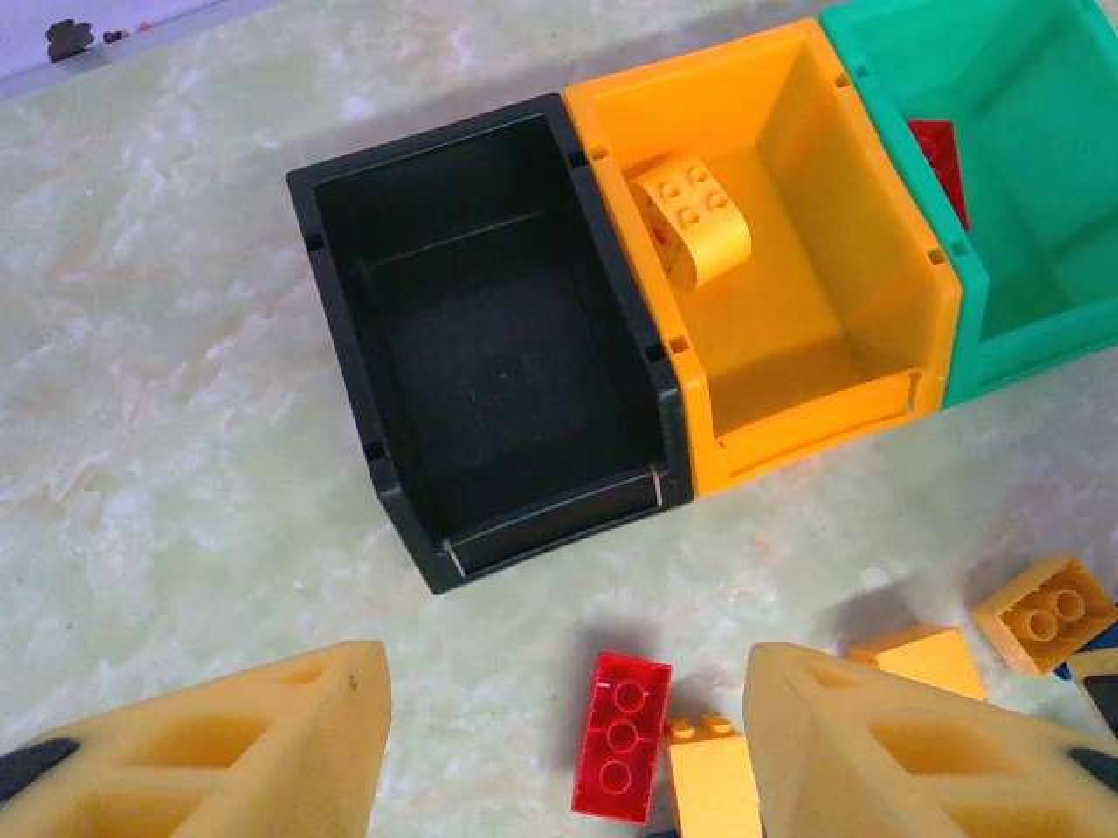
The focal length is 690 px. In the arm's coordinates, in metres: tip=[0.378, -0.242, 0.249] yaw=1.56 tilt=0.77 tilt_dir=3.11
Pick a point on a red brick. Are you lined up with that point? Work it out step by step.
Red brick: at (619, 737)
Spot straight below the gripper: (556, 613)
Error right in the picture ~ 0.027 m
Error up in the picture ~ -0.051 m
Picture right, in the arm's axes = (cos(yaw), sin(yaw)) = (cos(1.56), sin(1.56)) = (0.011, 1.000)
Picture up, in the arm's axes = (-sin(yaw), cos(yaw)) = (-1.000, 0.011)
Move = error right * picture right + error up * picture up = 0.027 * (0.011, 1.000) + (-0.051) * (-1.000, 0.011) = (0.051, 0.026) m
Target = tip + move = (0.378, -0.242) + (0.051, 0.026) = (0.429, -0.216) m
Length of the move = sqrt(0.051**2 + 0.026**2) = 0.057 m
Lined up (within 0.02 m)? 0.057 >= 0.02, so no
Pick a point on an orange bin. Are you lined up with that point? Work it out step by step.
Orange bin: at (804, 332)
Spot straight below the gripper: (556, 613)
Error right in the picture ~ 0.123 m
Error up in the picture ~ 0.138 m
Picture right, in the arm's axes = (cos(yaw), sin(yaw)) = (cos(1.56), sin(1.56)) = (0.011, 1.000)
Picture up, in the arm's axes = (-sin(yaw), cos(yaw)) = (-1.000, 0.011)
Move = error right * picture right + error up * picture up = 0.123 * (0.011, 1.000) + 0.138 * (-1.000, 0.011) = (-0.137, 0.125) m
Target = tip + move = (0.378, -0.242) + (-0.137, 0.125) = (0.241, -0.117) m
Length of the move = sqrt((-0.137)**2 + 0.125**2) = 0.185 m
Lined up (within 0.02 m)? 0.185 >= 0.02, so no
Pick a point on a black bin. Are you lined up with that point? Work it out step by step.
Black bin: at (489, 350)
Spot straight below the gripper: (556, 613)
Error right in the picture ~ -0.036 m
Error up in the picture ~ 0.126 m
Picture right, in the arm's axes = (cos(yaw), sin(yaw)) = (cos(1.56), sin(1.56)) = (0.011, 1.000)
Picture up, in the arm's axes = (-sin(yaw), cos(yaw)) = (-1.000, 0.011)
Move = error right * picture right + error up * picture up = -0.036 * (0.011, 1.000) + 0.126 * (-1.000, 0.011) = (-0.126, -0.035) m
Target = tip + move = (0.378, -0.242) + (-0.126, -0.035) = (0.252, -0.277) m
Length of the move = sqrt((-0.126)**2 + (-0.035)**2) = 0.131 m
Lined up (within 0.02 m)? 0.131 >= 0.02, so no
